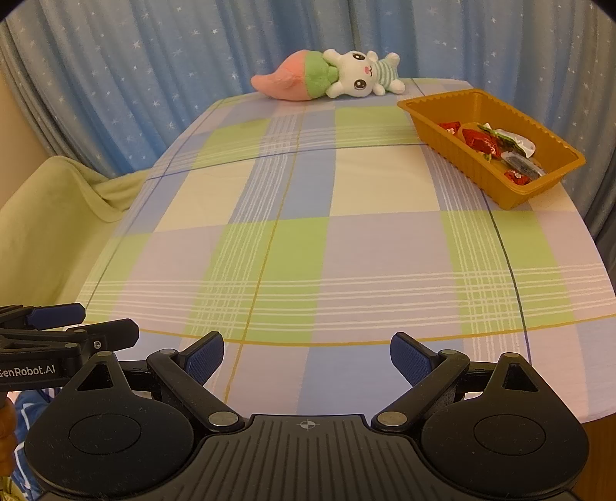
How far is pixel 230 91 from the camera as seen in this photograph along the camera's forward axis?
0.828 m

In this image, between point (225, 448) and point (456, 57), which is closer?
point (225, 448)

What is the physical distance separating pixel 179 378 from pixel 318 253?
27.4 cm

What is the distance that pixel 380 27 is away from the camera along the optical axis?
629 mm

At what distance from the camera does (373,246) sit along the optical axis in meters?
0.327

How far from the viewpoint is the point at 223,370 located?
27.0 centimetres

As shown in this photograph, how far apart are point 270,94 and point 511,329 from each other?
2.400 feet

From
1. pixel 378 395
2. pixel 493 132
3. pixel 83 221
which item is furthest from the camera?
pixel 83 221

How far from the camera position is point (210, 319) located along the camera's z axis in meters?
0.310

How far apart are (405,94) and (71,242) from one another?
55.30 inches

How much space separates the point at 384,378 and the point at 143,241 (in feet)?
1.368

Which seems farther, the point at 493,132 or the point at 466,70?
the point at 466,70

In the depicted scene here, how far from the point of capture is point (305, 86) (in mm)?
572

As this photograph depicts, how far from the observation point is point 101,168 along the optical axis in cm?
109.5

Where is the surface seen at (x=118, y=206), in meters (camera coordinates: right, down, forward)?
(-0.880, -0.282, 1.125)

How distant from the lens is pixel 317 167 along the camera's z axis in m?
0.447

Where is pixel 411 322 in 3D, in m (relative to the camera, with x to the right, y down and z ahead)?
(0.101, 0.054, 0.262)
